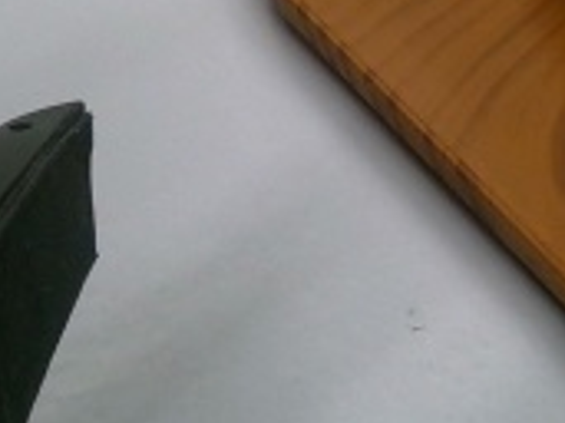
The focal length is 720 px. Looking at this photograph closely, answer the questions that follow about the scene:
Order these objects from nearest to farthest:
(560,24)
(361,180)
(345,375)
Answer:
(345,375) → (361,180) → (560,24)

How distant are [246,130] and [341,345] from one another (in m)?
0.06

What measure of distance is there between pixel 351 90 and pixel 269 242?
51mm

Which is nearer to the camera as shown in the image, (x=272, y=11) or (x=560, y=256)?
(x=560, y=256)

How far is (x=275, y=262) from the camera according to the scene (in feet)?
0.54

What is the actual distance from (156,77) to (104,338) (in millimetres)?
68

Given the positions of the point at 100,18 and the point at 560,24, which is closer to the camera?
the point at 100,18

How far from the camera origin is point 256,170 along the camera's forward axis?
175 millimetres

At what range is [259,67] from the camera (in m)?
0.19

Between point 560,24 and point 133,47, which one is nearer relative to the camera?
point 133,47

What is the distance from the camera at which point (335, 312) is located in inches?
6.41

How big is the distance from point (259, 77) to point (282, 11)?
0.064 ft

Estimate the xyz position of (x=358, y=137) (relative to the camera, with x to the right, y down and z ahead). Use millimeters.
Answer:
(19, -19, 184)

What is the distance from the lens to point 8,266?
74 millimetres

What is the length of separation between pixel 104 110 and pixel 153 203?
0.093 feet

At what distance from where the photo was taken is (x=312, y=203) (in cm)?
17.4

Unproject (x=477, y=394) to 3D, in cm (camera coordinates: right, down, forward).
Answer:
(4.2, 3.9, 16.0)

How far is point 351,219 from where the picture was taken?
174 millimetres

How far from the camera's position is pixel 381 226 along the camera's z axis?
0.17m

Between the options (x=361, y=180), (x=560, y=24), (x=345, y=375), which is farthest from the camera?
(x=560, y=24)

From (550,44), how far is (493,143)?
0.04 meters

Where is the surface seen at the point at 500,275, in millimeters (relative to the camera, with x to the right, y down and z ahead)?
(51, 15, 173)

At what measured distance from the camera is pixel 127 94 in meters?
0.18
